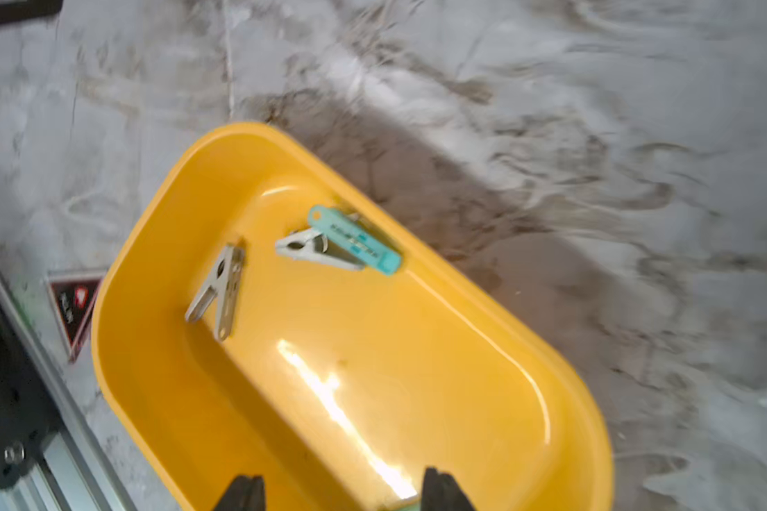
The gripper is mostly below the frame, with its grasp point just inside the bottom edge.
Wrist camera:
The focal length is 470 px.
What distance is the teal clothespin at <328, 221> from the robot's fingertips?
18.7 centimeters
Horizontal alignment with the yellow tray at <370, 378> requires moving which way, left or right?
right
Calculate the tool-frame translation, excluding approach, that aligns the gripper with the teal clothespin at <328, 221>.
left: 1.1 centimeters, down: 2.9 centimeters
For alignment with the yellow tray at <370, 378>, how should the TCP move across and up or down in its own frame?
right: 1.3 centimeters, down: 10.1 centimeters
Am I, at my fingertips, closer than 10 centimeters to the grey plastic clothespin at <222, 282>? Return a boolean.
false
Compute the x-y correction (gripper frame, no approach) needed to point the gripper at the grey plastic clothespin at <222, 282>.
left: 8.0 centimeters, down: 7.2 centimeters
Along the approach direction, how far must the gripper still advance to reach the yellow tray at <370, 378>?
14.2 centimeters
